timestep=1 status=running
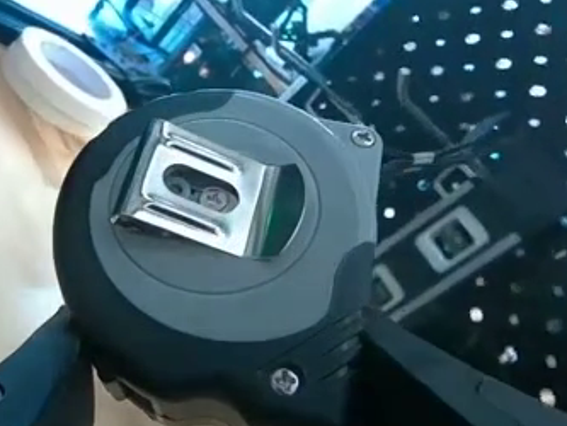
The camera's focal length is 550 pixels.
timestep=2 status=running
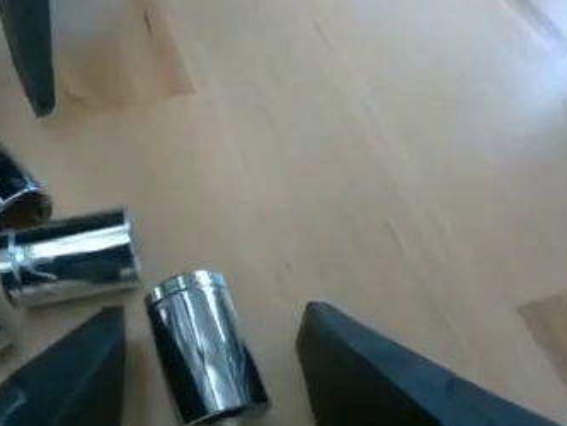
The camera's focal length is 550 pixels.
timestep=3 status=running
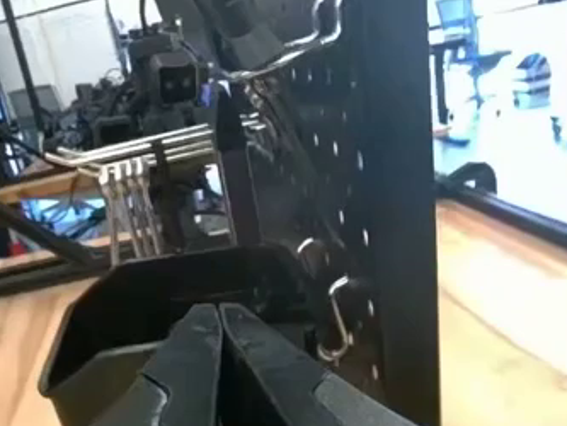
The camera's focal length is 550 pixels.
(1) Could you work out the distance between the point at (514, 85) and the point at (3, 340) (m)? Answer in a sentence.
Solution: The direct distance between the point at (514, 85) and the point at (3, 340) works out to 4.440 m.
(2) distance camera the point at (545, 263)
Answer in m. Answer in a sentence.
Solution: The point at (545, 263) sits 0.573 m from the camera.
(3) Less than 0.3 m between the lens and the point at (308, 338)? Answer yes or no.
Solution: yes
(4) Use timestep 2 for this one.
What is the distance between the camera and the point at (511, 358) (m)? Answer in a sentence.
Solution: The camera sees the point at (511, 358) at a depth of 0.109 m.
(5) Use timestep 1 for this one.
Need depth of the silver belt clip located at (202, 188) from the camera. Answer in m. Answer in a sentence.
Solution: Measured from the camera, the silver belt clip located at (202, 188) is 0.093 m away.
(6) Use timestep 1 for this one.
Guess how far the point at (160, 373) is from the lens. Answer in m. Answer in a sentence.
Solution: The scene depth at the point at (160, 373) is 0.081 m.
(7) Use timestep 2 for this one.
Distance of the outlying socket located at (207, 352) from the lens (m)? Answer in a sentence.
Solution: The camera's distance to the outlying socket located at (207, 352) comes out to 0.094 m.
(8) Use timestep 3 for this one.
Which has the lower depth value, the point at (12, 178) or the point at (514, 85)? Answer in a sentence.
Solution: Of the point at (12, 178) and the point at (514, 85), the one in front from the camera's view is the point at (12, 178).
